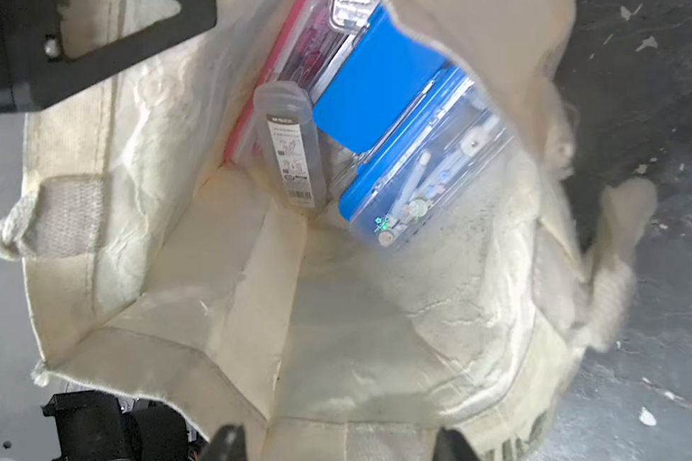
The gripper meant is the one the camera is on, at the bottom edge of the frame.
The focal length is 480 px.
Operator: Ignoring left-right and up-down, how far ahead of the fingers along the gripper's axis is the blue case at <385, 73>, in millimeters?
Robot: 249 millimeters
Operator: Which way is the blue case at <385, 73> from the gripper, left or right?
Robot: Right
